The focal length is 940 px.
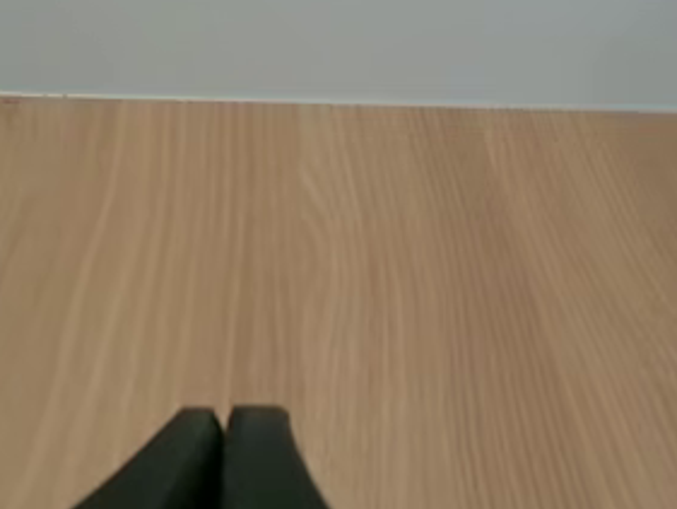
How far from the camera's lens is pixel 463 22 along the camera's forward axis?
1.357ft

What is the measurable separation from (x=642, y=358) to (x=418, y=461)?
0.093m

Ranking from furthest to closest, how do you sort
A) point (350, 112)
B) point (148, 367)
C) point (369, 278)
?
point (350, 112), point (369, 278), point (148, 367)

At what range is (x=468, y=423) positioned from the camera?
0.292 metres

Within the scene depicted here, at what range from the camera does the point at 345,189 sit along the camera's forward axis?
38.4cm

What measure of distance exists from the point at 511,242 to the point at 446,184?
0.142 ft

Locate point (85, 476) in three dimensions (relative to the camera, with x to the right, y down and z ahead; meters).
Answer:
(-0.071, 0.062, 0.268)

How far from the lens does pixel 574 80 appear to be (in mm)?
436

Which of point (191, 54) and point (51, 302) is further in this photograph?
point (191, 54)

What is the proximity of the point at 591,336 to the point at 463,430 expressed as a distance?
0.066 metres

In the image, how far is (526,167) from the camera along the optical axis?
1.332 ft

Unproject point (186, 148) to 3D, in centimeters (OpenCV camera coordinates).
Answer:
(-6.5, -4.6, 40.1)

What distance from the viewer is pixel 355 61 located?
42.3 cm

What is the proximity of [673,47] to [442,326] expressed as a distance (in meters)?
0.199

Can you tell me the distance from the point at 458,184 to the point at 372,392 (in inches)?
4.91

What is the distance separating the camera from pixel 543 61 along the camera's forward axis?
428 millimetres

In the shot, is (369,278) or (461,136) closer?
(369,278)

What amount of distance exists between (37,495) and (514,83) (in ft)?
0.924

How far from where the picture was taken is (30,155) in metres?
0.388

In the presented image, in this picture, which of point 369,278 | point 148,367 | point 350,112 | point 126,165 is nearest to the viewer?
point 148,367

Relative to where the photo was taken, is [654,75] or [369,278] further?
[654,75]

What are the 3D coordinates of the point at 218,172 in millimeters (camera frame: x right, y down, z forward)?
(-50, -34, 388)

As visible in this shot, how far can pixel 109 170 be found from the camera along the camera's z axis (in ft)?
1.260
